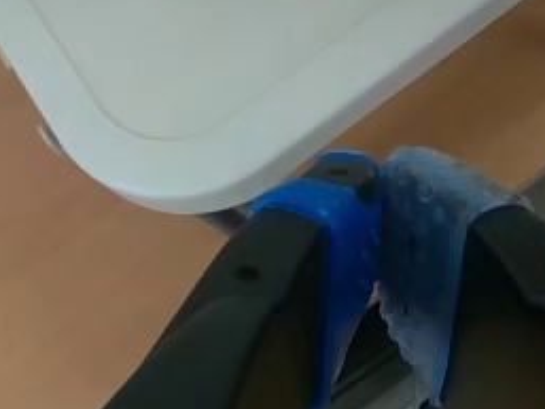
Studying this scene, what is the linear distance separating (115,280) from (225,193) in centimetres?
25.3

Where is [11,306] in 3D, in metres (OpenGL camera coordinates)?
(-0.171, -0.066, -0.558)

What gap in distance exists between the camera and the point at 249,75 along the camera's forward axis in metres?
0.313

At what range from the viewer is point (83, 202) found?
22.09 inches

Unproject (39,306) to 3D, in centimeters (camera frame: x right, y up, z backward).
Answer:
(-15.2, -6.6, -55.3)

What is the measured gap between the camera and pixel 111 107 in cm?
32.3

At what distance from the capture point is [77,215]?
0.561 meters

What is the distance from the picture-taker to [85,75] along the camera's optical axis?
0.328 meters

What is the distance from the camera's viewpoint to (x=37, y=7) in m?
0.341

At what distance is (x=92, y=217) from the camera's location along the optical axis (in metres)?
0.558

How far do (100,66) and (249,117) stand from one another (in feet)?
0.213

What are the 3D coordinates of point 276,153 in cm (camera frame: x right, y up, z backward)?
(0.2, 1.9, -30.7)

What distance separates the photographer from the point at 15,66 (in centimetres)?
33.7

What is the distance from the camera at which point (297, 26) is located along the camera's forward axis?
0.313 metres

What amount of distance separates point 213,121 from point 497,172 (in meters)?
0.237

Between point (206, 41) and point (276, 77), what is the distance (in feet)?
0.107

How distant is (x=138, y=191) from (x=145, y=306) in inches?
9.27
